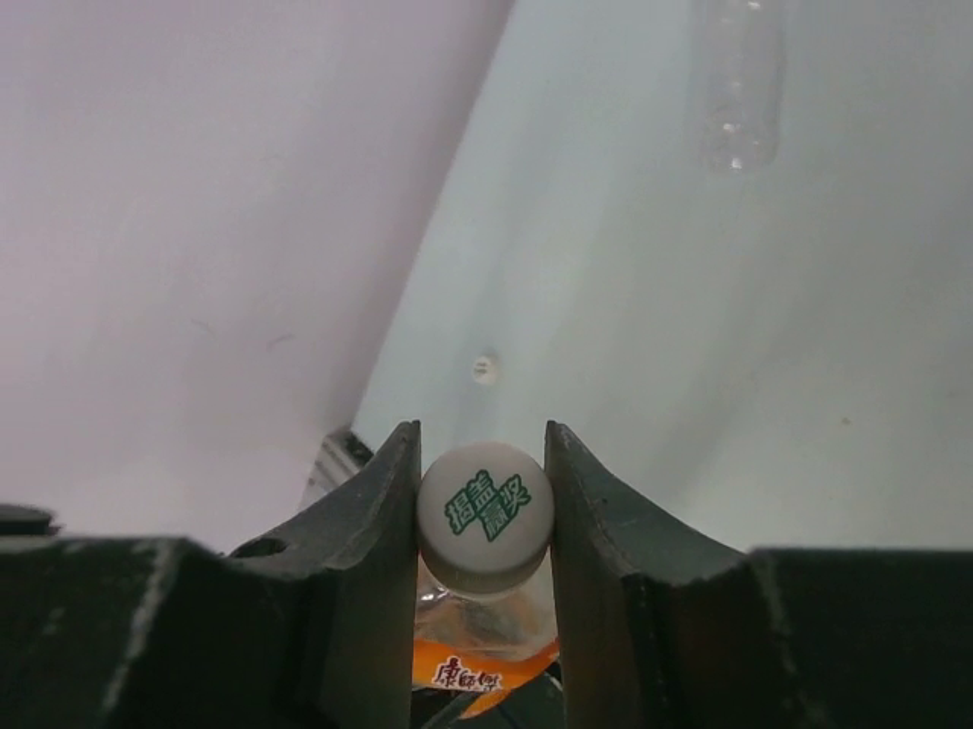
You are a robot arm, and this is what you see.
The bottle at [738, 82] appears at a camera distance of 493 millimetres.
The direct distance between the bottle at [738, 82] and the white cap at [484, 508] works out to 503 millimetres.
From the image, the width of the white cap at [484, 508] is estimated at 27 millimetres.
